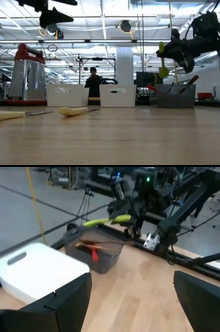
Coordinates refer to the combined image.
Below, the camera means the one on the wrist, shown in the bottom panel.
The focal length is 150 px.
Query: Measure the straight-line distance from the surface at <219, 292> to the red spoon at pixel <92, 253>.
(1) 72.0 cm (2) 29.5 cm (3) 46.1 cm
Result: 3
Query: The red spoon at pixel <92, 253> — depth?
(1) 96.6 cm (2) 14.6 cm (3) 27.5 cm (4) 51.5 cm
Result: 4
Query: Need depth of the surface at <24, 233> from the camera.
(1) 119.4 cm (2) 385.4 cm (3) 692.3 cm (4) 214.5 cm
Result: 4
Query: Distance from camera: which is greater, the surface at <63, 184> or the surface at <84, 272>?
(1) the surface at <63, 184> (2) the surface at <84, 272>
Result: 1
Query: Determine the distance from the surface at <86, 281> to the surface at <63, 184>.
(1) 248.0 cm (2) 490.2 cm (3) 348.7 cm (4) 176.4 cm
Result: 2
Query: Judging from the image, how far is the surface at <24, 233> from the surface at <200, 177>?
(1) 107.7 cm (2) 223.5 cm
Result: 2
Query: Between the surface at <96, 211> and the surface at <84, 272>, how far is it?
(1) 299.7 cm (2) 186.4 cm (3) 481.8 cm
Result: 1
